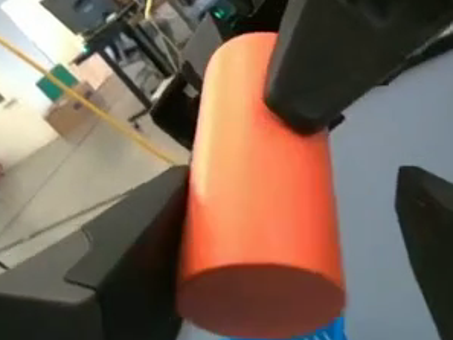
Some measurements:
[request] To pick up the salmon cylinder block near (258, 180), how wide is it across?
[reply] Maybe 28 millimeters.
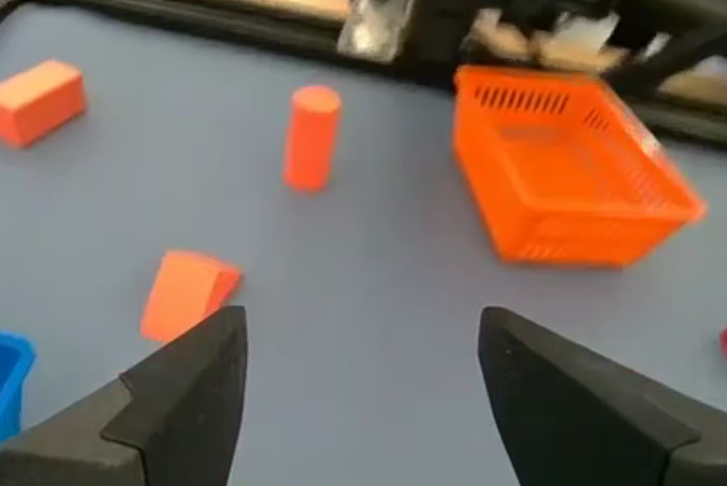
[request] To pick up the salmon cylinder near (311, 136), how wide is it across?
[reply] Maybe 28 millimeters.
